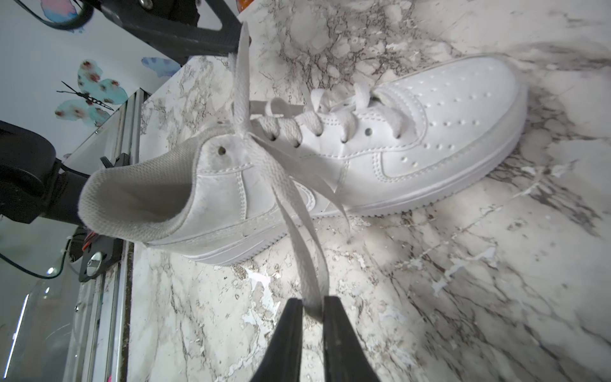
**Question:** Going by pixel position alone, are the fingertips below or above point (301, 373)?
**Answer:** above

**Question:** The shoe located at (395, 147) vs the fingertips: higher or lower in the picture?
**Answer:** higher

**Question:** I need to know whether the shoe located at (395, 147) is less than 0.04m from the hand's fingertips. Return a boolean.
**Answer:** false

